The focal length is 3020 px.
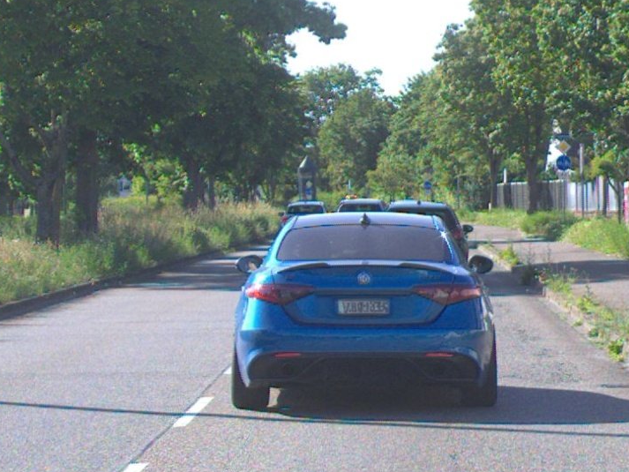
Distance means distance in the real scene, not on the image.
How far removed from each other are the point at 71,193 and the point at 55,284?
55.6 ft

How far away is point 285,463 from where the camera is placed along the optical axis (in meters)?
17.1

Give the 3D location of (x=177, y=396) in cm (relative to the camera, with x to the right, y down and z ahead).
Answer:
(-105, 122, 2329)

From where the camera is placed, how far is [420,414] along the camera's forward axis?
68.8 ft

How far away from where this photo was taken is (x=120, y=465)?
1725 cm

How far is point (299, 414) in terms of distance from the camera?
2115 centimetres

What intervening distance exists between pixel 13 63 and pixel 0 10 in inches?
375

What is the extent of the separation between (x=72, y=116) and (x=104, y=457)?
4699cm

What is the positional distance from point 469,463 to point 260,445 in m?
2.10

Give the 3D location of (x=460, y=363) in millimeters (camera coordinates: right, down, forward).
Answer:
(966, 842, 19956)

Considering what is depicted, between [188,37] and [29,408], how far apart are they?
126ft

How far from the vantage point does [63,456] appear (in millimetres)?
17886

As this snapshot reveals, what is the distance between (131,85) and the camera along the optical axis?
60.3 m

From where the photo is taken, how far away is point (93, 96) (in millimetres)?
59167

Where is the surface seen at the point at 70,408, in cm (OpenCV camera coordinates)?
(-178, 124, 2212)

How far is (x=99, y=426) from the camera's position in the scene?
66.7 feet

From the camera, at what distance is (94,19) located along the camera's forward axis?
5948 centimetres
